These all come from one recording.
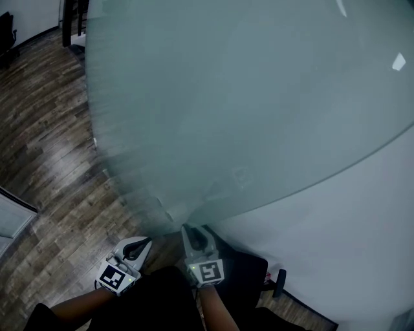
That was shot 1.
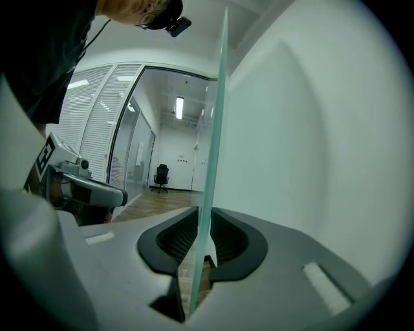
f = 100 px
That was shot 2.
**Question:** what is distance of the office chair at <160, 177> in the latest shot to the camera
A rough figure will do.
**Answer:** 11 ft

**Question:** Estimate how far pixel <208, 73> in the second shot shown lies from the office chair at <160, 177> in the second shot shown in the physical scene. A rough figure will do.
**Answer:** 11 ft

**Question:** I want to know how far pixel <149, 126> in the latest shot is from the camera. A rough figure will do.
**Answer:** 8 ft

